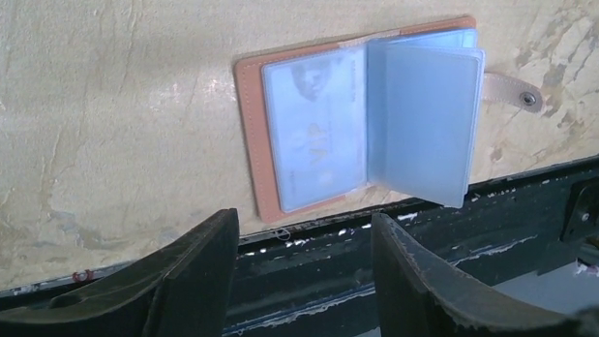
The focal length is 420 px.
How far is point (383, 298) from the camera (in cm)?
10.8
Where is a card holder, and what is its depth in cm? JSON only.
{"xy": [360, 106], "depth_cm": 24.9}
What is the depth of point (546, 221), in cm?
41.3
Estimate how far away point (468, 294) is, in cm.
7.6
